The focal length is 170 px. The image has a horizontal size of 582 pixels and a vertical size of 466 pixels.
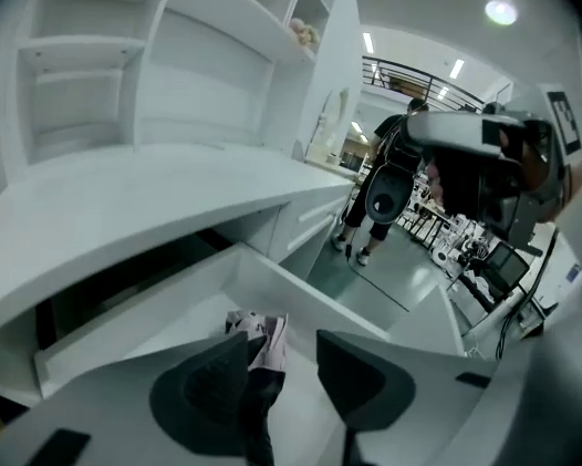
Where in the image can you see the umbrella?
(258, 353)

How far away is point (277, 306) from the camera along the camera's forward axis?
0.291m

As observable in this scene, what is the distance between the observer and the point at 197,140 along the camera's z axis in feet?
1.901

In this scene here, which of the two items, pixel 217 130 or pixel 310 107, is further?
pixel 310 107

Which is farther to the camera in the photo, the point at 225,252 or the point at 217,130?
the point at 217,130

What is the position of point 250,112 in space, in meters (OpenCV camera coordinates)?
(-0.191, -0.611, 0.740)

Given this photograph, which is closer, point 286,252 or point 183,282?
point 183,282

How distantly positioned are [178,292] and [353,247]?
1.717 meters

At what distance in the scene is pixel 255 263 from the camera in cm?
30.4

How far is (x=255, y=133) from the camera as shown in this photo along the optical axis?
0.833 m

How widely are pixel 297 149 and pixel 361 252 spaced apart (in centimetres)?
104.9

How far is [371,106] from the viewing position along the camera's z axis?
119.04 inches

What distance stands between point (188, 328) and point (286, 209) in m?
0.264

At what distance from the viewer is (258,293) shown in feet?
1.011

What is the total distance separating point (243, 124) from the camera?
746 mm

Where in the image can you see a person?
(359, 207)

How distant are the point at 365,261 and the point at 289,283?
1.393m

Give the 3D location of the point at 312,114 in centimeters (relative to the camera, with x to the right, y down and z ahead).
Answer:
(18.1, -94.4, 120.5)

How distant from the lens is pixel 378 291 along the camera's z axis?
1232 mm
